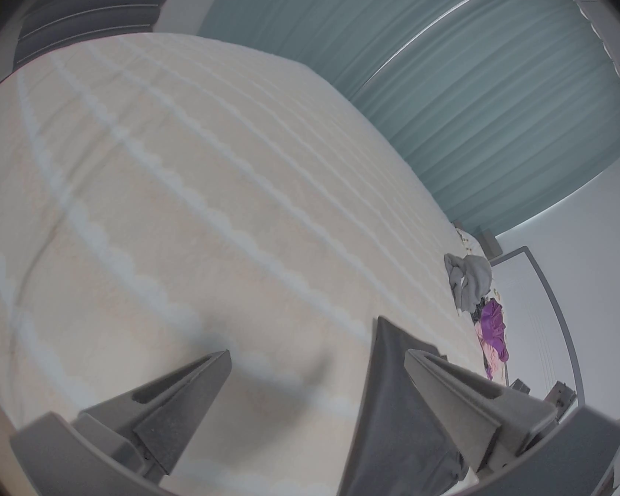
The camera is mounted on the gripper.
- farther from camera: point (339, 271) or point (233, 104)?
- Point (233, 104)
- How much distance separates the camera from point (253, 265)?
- 15.4 cm
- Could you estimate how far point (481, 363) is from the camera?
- 41.6 cm
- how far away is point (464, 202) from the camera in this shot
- 130.8 cm
